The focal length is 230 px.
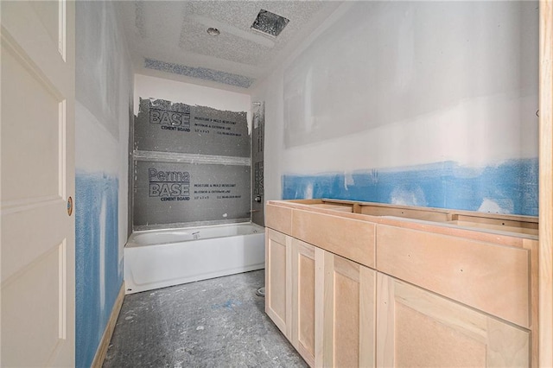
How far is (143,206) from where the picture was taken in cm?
316

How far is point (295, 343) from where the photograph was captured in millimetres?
1491

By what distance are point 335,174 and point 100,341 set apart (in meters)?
1.98

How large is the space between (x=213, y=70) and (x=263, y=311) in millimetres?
2794

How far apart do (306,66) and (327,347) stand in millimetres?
2306

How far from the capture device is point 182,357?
150 centimetres

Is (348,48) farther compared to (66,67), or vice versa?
(348,48)

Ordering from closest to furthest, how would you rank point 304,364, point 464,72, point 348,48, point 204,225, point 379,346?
point 379,346 < point 464,72 < point 304,364 < point 348,48 < point 204,225

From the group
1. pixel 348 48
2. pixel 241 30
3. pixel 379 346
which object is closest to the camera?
pixel 379 346

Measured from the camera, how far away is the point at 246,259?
115 inches

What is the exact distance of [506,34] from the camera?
1.01 metres

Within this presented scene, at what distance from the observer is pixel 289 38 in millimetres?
2275

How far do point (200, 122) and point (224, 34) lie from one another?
4.87ft

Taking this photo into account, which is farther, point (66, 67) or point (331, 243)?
point (331, 243)

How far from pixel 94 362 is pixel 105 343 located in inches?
9.3

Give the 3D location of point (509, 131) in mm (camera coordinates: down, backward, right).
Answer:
(-223, -1001, 993)

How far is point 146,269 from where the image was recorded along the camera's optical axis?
2.42 meters

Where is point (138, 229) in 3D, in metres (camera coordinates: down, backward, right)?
(0.60, -3.12, -1.84)

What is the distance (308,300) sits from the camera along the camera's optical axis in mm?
1384

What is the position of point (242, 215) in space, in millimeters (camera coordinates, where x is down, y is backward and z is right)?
(503, -3740, -544)

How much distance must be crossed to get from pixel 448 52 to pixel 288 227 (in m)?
1.32

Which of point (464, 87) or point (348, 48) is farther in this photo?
point (348, 48)

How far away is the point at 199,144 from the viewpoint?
3.47 m
